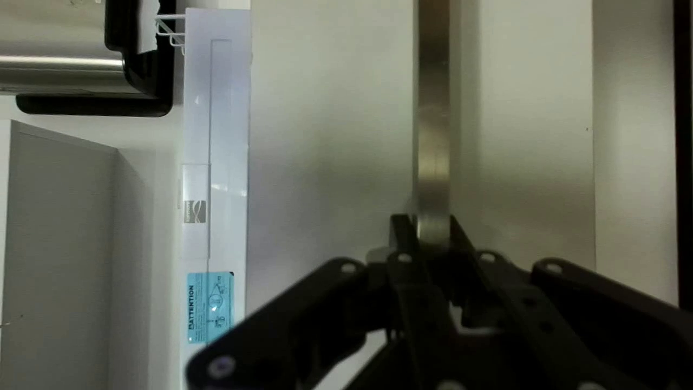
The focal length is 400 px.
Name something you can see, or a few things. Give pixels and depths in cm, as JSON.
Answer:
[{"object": "metal bar handle", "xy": [435, 136], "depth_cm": 15.7}]

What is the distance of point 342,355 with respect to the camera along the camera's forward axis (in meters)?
0.118

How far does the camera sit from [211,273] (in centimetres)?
52.9

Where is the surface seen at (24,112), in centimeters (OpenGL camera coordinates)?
(-79.0, 20.3, -96.6)

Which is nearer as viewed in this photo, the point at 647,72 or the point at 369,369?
the point at 369,369

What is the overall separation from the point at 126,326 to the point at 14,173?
1.497 feet

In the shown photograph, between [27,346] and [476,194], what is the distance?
0.867 m

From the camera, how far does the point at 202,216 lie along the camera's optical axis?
0.530 m

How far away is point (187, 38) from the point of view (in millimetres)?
550

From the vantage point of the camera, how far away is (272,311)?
101 mm

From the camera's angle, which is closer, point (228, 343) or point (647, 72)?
point (228, 343)

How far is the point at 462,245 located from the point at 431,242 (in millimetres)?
15

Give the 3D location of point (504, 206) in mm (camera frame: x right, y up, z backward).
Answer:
(69, -5, -177)

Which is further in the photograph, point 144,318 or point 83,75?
point 144,318

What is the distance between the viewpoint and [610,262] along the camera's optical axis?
0.385m

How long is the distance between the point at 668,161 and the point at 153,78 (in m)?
0.948

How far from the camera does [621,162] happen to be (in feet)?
1.279

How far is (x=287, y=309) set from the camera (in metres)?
0.101
